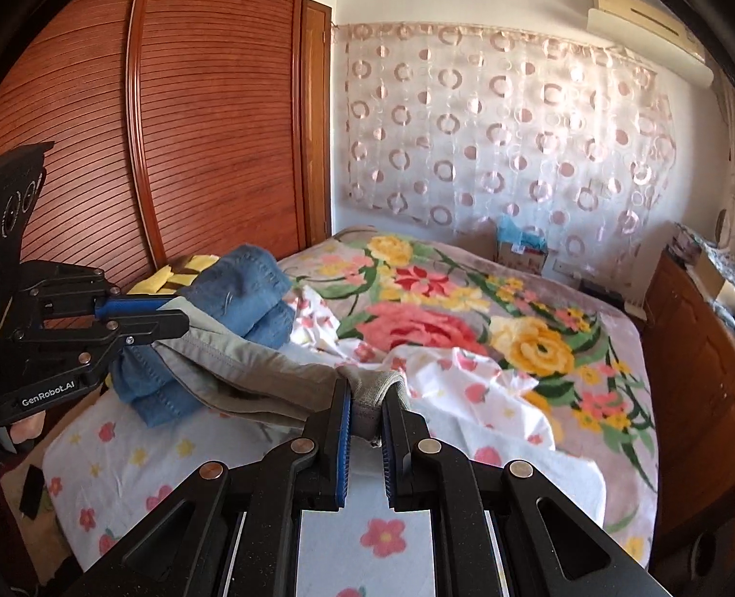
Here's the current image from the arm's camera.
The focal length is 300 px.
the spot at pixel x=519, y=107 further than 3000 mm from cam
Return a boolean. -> false
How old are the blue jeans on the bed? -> The photo can't tell me how old the jeans are.
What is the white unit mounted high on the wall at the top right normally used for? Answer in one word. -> Cooling
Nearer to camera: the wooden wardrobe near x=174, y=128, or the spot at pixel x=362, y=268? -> the wooden wardrobe near x=174, y=128
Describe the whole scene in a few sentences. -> This is a bedroom with a bed covered in floral and white printed bedding, with some clothes lying on it. Black grippers are holding a light grey garment above the bed. A reddish-brown wooden wardrobe stands on the left, and a pale curtain with a circle pattern hangs at the back.
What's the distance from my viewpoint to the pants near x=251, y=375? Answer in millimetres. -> approx. 156 mm
